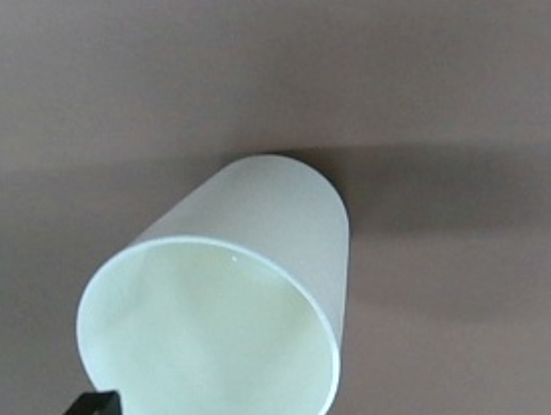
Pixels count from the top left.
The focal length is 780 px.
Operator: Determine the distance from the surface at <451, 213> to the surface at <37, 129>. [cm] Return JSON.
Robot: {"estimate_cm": 15.7}
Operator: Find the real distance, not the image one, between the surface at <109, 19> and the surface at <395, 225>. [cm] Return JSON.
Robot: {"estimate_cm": 12.6}
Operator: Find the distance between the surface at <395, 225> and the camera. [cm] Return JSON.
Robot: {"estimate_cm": 28.8}
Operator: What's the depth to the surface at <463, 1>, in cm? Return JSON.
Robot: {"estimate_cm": 24.4}
